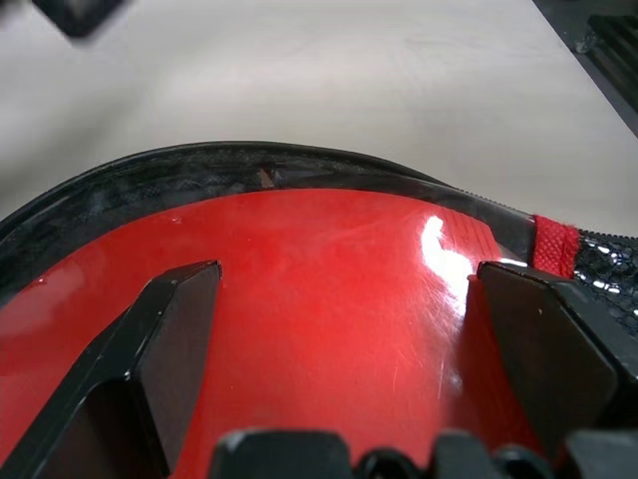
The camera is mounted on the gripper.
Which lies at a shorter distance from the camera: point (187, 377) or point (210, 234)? point (187, 377)
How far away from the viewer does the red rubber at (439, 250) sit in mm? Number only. 113
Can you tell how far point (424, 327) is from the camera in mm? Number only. 100
